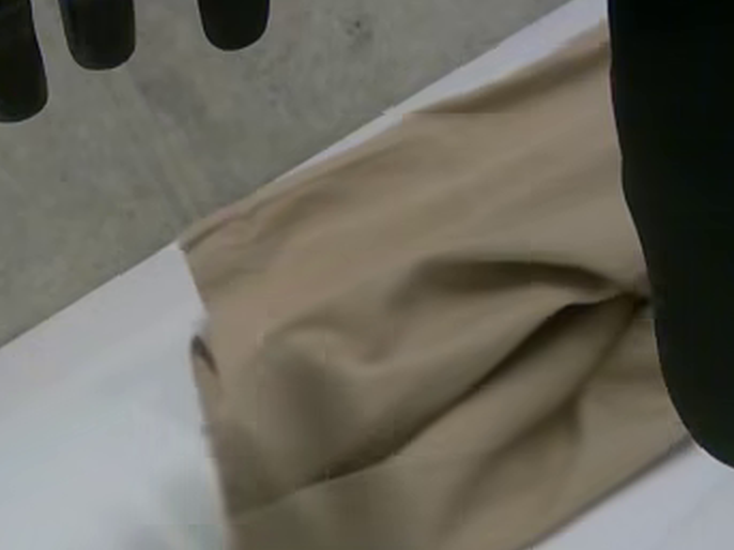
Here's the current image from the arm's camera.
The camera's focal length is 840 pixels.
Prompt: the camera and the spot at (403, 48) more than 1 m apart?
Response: No.

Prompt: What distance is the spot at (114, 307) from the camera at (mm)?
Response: The camera is 622 mm from the spot at (114, 307).

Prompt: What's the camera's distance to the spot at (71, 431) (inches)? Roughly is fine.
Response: It's 19 in away.

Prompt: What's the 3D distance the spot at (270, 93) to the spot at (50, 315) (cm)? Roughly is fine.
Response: My estimate is 26 cm.

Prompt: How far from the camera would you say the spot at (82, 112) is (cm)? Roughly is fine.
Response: About 65 cm.

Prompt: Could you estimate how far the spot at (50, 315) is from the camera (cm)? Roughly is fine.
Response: It's 65 cm away.

